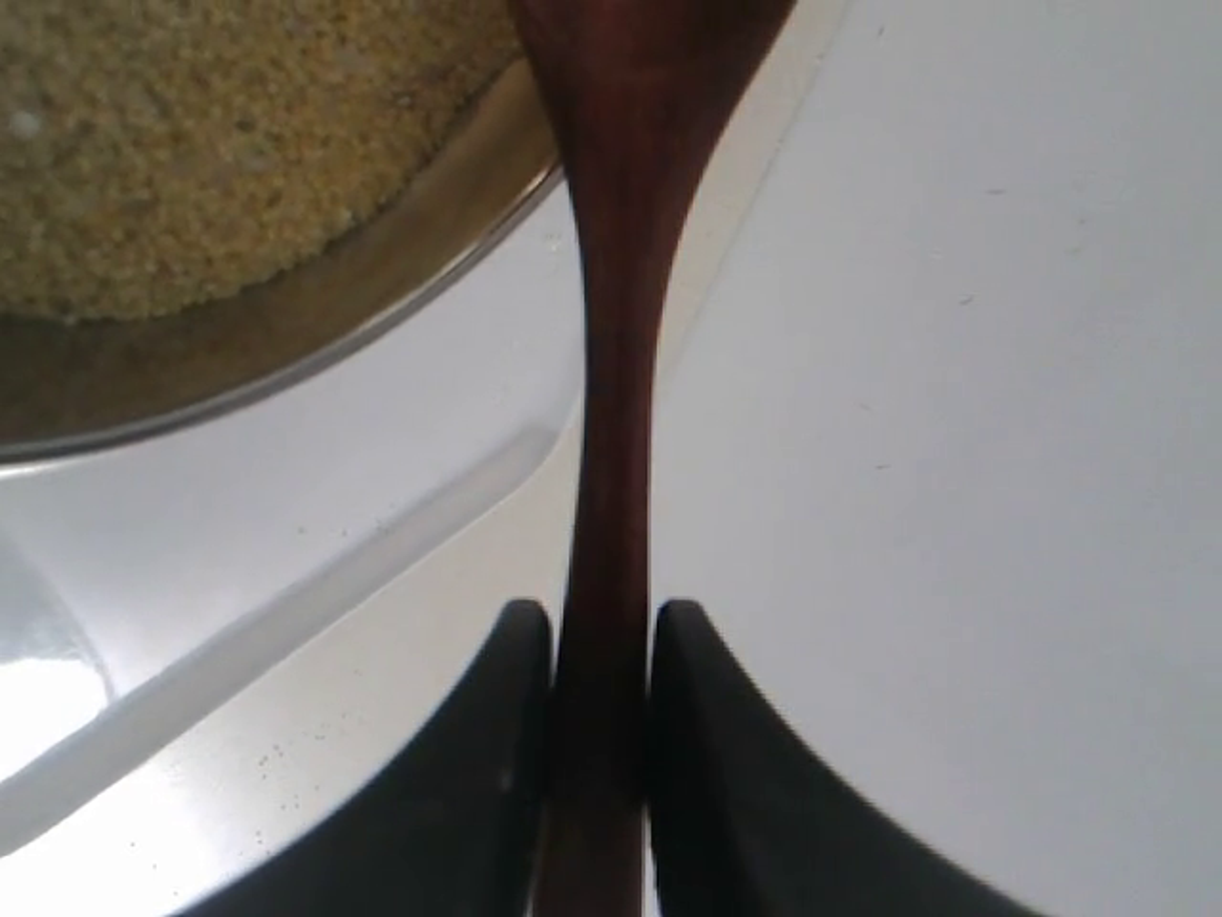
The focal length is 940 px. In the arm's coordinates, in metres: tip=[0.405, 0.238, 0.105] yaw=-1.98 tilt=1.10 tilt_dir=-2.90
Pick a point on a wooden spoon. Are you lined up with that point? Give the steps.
Wooden spoon: pixel (642, 81)
Where the gripper would land if it went straight down: (34, 178)
Gap right in the image ≈ 0.051 m
Gap up in the image ≈ 0.036 m
Image right, in the arm's axes = (cos(yaw), sin(yaw)) = (cos(-1.98), sin(-1.98)) = (-0.398, -0.917)
Image up, in the arm's axes = (-sin(yaw), cos(yaw)) = (0.917, -0.398)
Move = gap right × image right + gap up × image up = 0.051 × (-0.398, -0.917) + 0.036 × (0.917, -0.398) = (0.013, -0.061) m
Goal = tip + move = (0.405, 0.238) + (0.013, -0.061) = (0.418, 0.177) m
Distance to move = √(0.013² + (-0.061)²) = 0.062 m
Lined up (within 0.02 m)? 0.062 ≥ 0.02, so no
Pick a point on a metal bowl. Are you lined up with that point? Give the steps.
Metal bowl: pixel (96, 383)
Where the gripper would land if it went straight down: (34, 178)
Gap right in the image ≈ -0.016 m (measured in the arm's xy plane; from this camera angle, the point appears right of the landing spot)
Gap up in the image ≈ 0.031 m (measured in the arm's xy plane; from this camera angle, the point appears below the landing spot)
Image right, in the arm's axes = (cos(yaw), sin(yaw)) = (cos(-1.98), sin(-1.98)) = (-0.398, -0.917)
Image up, in the arm's axes = (-sin(yaw), cos(yaw)) = (0.917, -0.398)
Move = gap right × image right + gap up × image up = -0.016 × (-0.398, -0.917) + 0.031 × (0.917, -0.398) = (0.035, 0.002) m
Goal = tip + move = (0.405, 0.238) + (0.035, 0.002) = (0.440, 0.240) m
Distance to move = √(0.035² + 0.002²) = 0.035 m
Lined up (within 0.02 m)? 0.035 ≥ 0.02, so no
